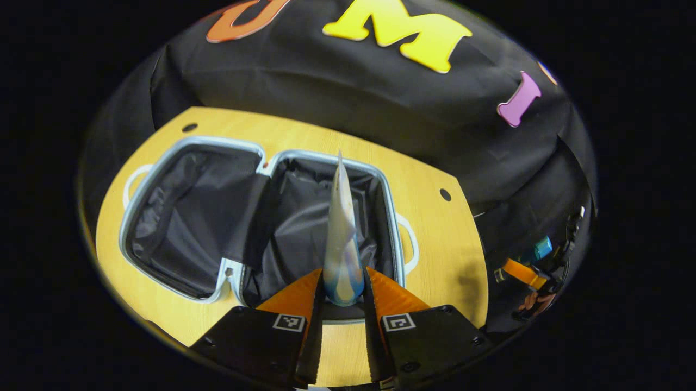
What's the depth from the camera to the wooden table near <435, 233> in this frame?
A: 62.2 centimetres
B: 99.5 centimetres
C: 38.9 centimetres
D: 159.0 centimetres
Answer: C
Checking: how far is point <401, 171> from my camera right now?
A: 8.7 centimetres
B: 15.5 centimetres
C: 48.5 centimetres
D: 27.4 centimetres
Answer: C
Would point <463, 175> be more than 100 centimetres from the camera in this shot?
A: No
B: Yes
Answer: A
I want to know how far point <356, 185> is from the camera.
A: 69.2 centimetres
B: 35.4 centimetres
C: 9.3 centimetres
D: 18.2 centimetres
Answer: B
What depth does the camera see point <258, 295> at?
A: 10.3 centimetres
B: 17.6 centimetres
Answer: B
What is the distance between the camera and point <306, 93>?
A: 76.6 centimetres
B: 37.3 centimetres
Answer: B
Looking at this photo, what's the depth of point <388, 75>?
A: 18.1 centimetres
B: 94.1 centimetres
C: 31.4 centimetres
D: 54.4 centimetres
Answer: C
